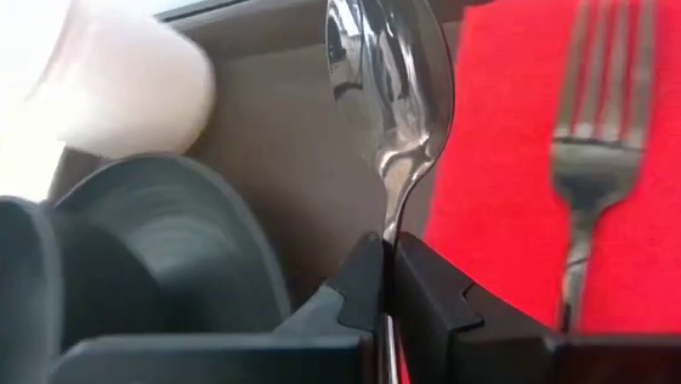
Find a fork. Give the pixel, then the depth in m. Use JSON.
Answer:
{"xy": [595, 185], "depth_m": 0.116}

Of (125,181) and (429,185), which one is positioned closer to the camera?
(429,185)

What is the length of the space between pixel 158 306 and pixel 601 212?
170 mm

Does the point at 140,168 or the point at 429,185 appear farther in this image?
the point at 140,168

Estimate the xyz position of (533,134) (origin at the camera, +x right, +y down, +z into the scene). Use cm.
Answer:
(6.6, -2.0, 13.1)

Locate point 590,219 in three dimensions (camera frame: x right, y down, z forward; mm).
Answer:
(76, 8, 115)

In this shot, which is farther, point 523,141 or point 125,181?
point 125,181

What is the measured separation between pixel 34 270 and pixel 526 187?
230 millimetres

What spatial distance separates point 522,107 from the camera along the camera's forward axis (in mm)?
135

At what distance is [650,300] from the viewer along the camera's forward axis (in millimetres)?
100

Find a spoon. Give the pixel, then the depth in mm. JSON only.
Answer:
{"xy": [386, 100], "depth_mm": 101}

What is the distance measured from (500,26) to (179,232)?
173 millimetres

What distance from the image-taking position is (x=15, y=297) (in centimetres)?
20.7

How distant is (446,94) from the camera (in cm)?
9.7

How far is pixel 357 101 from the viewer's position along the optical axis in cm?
10.4

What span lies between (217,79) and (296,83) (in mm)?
66

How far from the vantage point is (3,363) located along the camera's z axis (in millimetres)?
208

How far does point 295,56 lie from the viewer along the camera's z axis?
0.700 feet

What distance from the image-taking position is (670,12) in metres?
0.110
